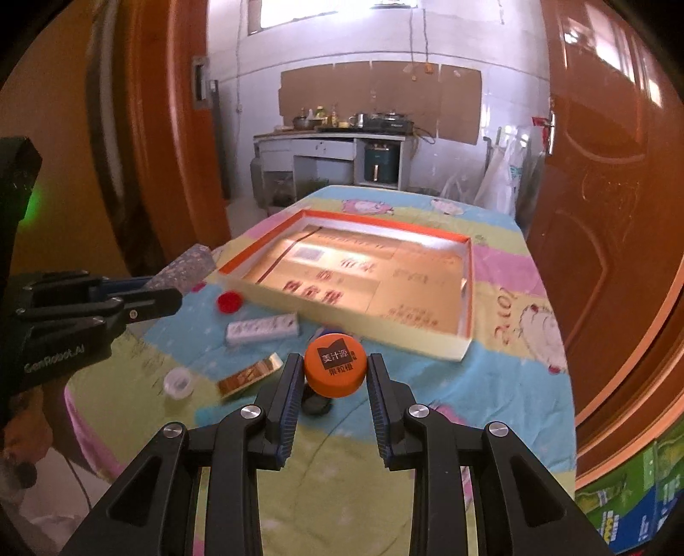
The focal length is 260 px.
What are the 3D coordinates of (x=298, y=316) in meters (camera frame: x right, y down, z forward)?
(-0.042, 0.025, 0.281)

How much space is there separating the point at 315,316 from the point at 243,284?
0.310 feet

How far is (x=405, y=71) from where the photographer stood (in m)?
1.487

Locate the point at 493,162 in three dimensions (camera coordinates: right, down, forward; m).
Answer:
(0.942, -0.785, 1.241)

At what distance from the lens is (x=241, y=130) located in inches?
91.63

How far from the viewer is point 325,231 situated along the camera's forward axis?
45.0cm

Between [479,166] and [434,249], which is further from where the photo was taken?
[479,166]

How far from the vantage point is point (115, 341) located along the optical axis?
0.244m

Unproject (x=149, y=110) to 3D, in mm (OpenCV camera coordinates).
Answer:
(-258, -250, 226)

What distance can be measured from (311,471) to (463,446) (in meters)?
0.138

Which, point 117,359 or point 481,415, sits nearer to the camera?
point 481,415

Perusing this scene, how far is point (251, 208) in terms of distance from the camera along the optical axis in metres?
2.461

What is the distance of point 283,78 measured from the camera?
184.8 centimetres

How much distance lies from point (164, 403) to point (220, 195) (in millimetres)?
349

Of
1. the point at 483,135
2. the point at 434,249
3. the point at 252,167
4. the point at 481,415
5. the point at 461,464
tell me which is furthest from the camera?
the point at 252,167

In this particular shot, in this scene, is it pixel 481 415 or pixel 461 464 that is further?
pixel 481 415

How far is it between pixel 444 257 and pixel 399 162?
1.441 m

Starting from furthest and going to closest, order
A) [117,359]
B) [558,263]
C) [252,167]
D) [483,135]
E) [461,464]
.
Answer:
[252,167] > [483,135] > [558,263] > [117,359] > [461,464]

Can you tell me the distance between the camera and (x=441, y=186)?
1.907m

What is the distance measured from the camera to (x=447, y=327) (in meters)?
0.263

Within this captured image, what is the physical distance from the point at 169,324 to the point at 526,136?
2347 mm

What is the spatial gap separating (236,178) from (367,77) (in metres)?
1.818

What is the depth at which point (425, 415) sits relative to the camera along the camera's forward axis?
71 millimetres
